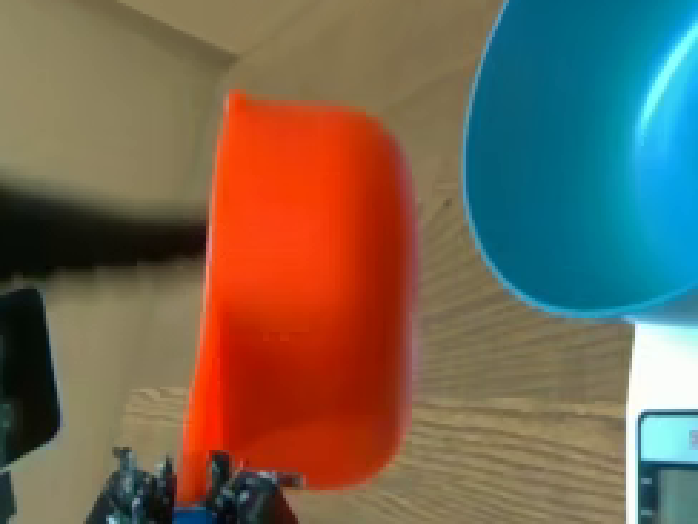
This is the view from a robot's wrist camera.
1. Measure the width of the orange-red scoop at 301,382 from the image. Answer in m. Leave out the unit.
0.028
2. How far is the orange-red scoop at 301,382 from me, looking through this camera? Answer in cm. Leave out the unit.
12.2
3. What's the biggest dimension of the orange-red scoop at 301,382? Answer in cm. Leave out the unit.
5.1
